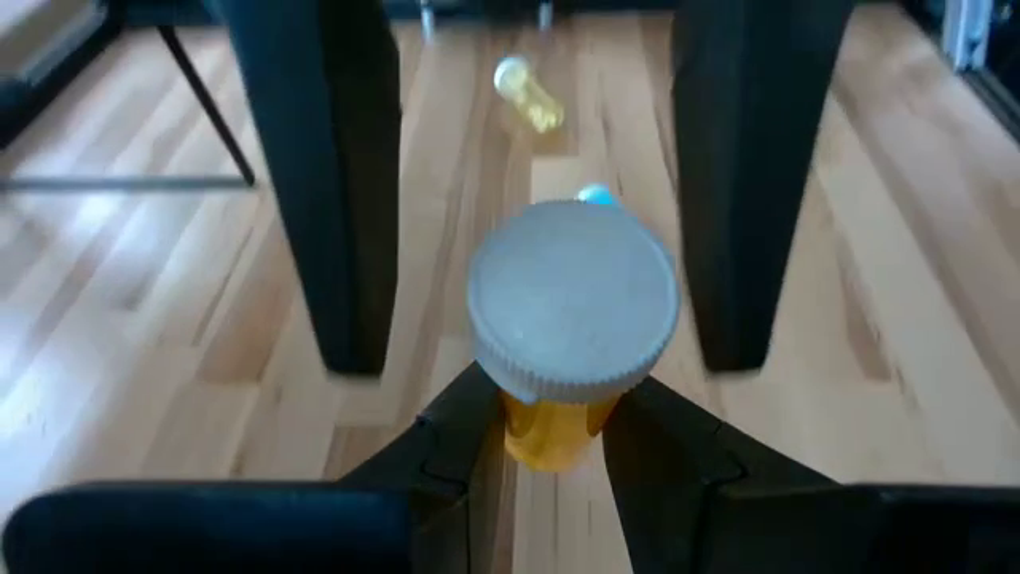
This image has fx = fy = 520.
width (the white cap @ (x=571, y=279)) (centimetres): 2.6
